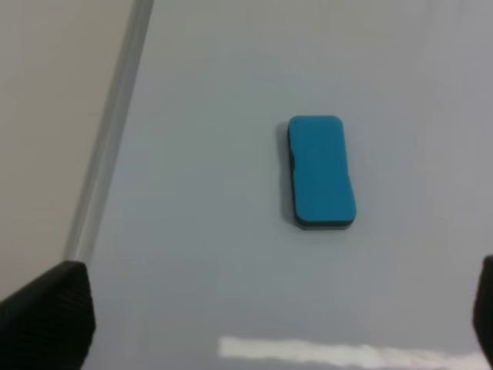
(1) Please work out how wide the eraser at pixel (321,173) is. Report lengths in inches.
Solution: 1.7
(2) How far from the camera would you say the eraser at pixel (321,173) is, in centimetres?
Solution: 35.0
